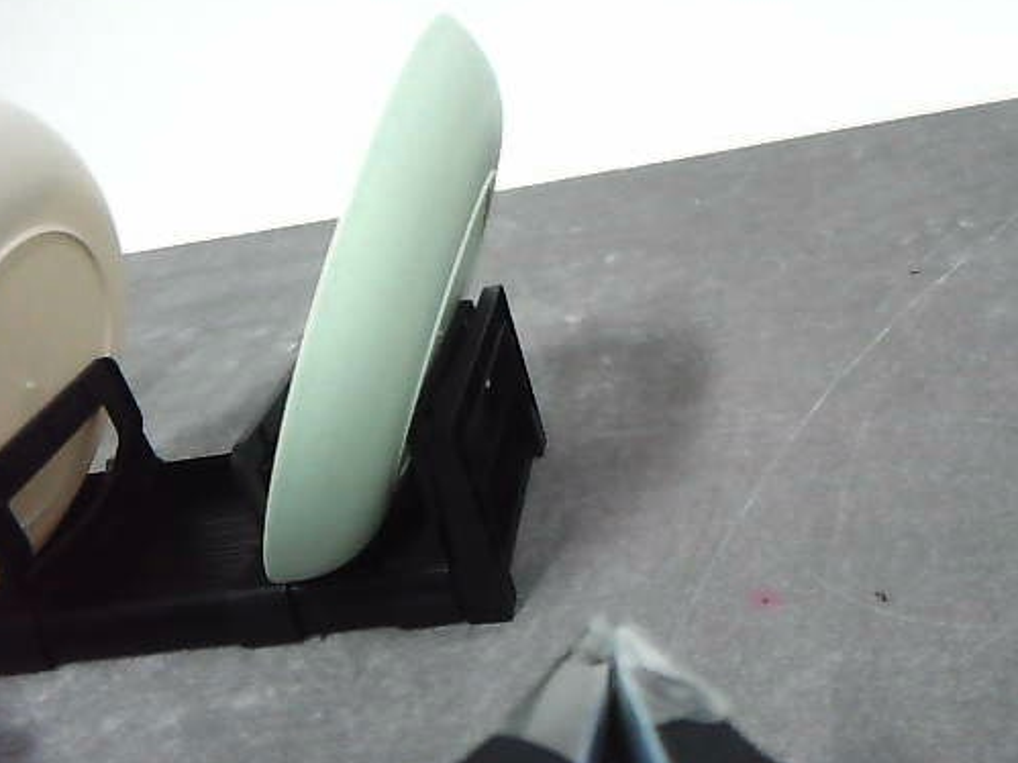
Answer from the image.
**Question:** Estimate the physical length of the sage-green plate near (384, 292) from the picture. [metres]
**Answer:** approximately 0.175 metres

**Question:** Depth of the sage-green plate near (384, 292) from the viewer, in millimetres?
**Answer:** approximately 235 millimetres

